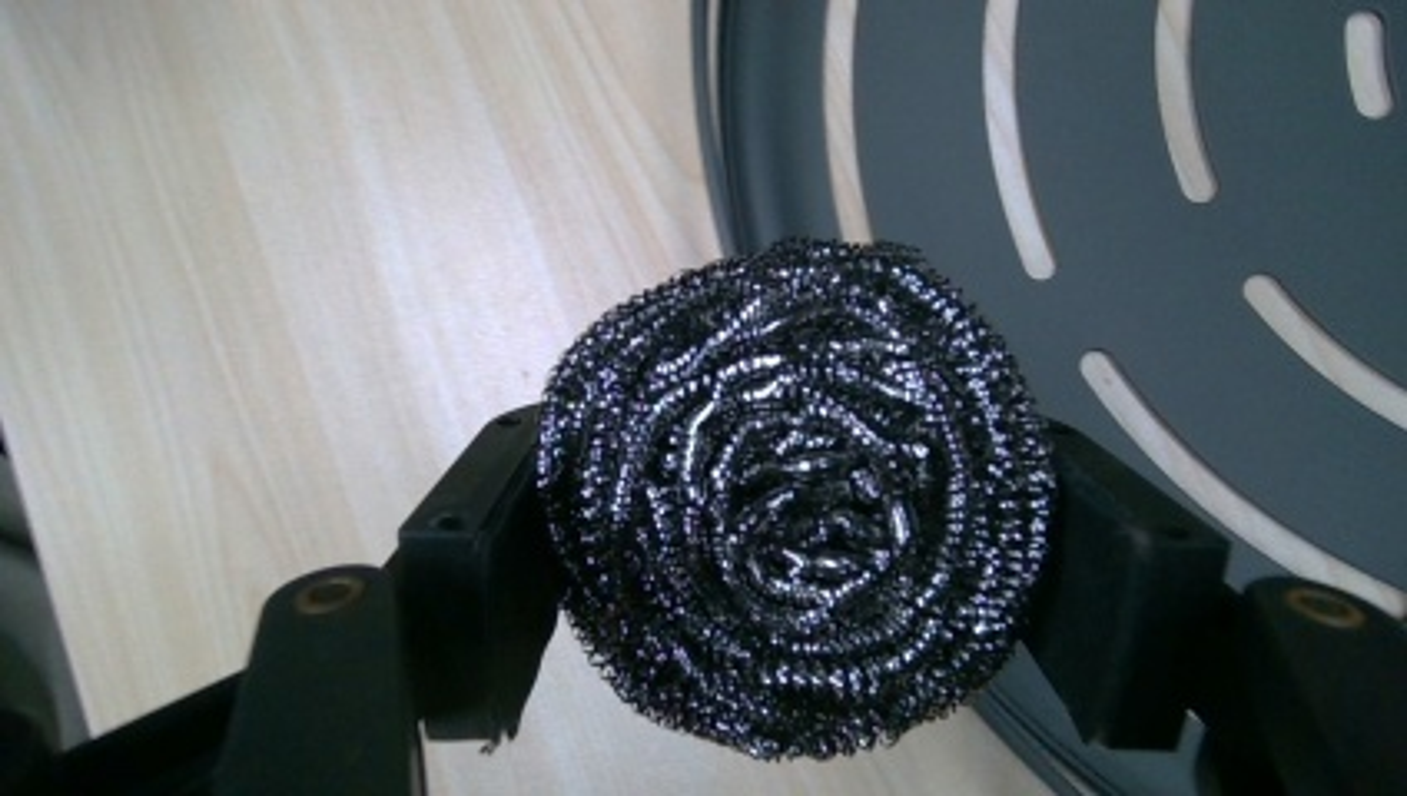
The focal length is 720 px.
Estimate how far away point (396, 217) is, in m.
0.212
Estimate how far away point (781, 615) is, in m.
0.063
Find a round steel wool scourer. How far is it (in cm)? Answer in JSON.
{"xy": [798, 475], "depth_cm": 6.0}
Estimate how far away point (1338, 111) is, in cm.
16.8
